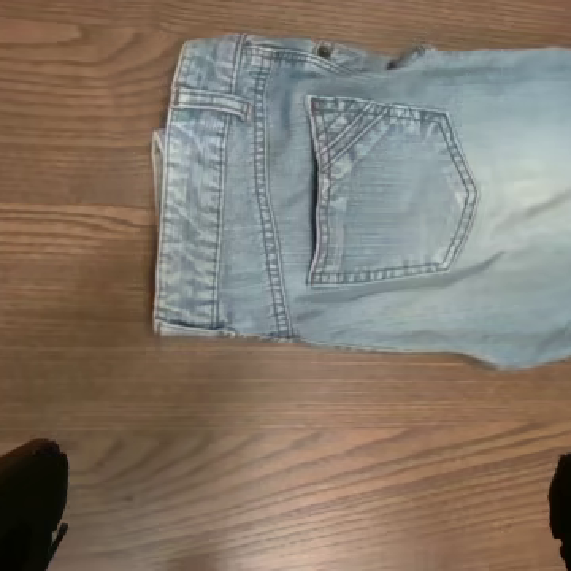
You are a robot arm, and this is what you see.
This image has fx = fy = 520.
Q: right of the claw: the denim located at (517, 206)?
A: yes
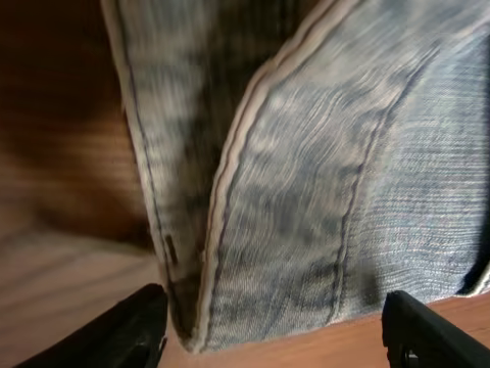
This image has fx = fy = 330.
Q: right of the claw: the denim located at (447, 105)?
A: yes
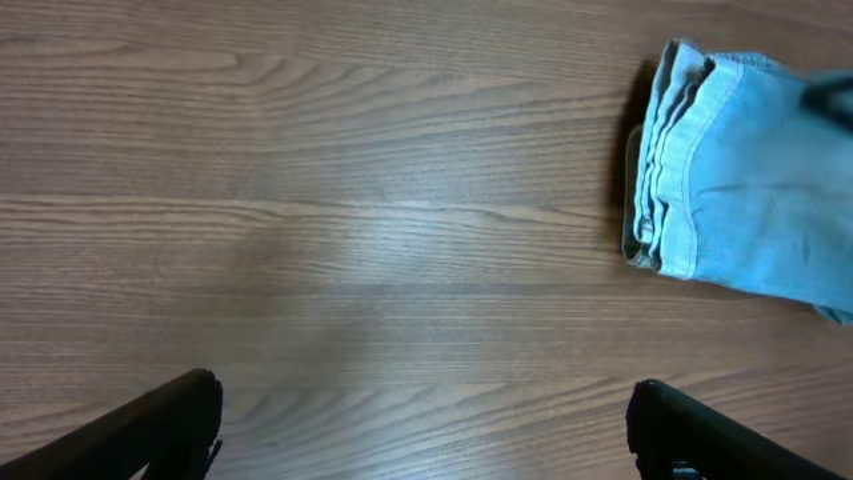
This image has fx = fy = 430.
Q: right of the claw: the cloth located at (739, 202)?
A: yes
